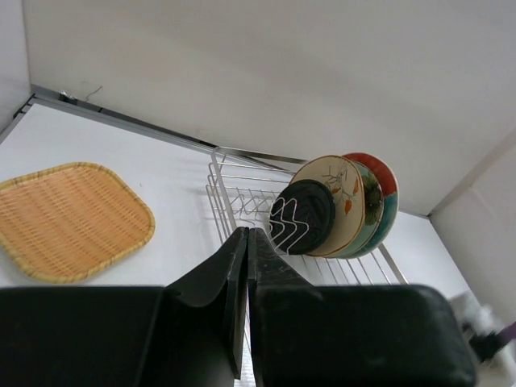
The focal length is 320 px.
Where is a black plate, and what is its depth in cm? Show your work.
Pixel: (316, 203)
Edges: (302, 180), (302, 253)
Span in the image = 253 - 180 = 73 px
True span: about 14.3 cm
Distance = focal length * true span / span in the image = 320 * 14.3 / 73 = 62.7 cm
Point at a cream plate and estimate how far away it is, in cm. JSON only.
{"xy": [334, 171], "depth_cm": 60.9}
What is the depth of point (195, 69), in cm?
64.6
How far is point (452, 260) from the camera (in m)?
0.903
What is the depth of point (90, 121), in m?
0.648
